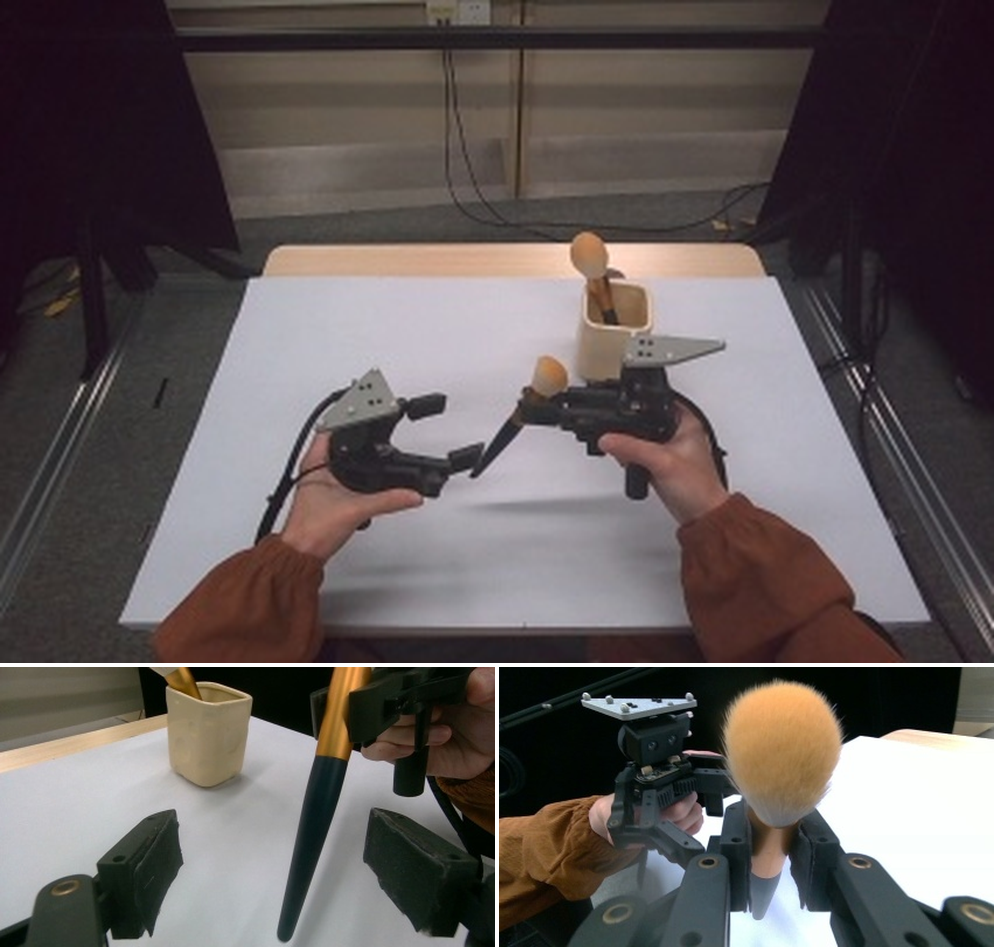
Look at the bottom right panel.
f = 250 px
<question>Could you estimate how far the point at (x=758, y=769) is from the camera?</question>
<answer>6.3 centimeters</answer>
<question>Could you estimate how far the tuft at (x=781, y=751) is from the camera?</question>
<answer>6.1 centimeters</answer>
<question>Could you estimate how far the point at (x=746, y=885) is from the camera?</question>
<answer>7.8 centimeters</answer>
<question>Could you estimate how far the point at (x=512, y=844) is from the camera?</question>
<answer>28.8 centimeters</answer>
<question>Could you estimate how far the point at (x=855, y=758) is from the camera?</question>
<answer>47.2 centimeters</answer>
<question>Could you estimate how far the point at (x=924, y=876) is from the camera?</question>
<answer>22.6 centimeters</answer>
